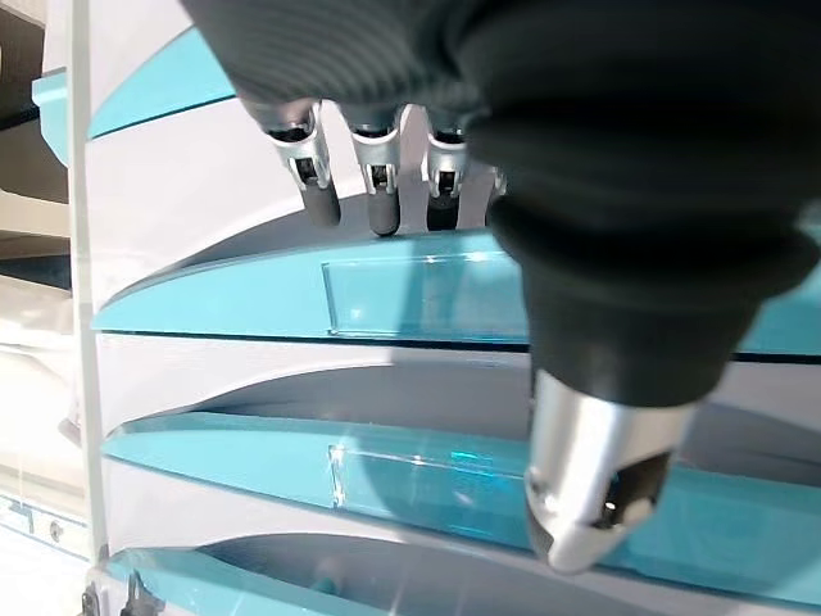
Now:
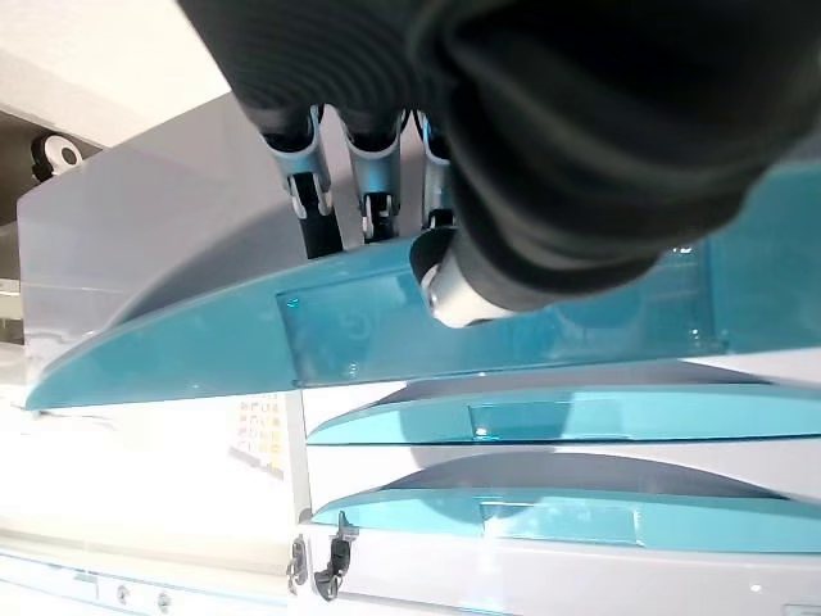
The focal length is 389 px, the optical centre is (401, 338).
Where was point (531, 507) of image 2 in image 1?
out of view
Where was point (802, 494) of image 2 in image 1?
out of view
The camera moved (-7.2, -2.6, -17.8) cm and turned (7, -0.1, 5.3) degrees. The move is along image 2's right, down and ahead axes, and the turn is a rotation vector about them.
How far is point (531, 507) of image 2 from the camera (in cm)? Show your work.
In image 1: out of view, so can't triangulate
Depth ≈ 26.1 cm
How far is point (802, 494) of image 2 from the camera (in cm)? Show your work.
In image 1: out of view, so can't triangulate
Depth ≈ 21.2 cm
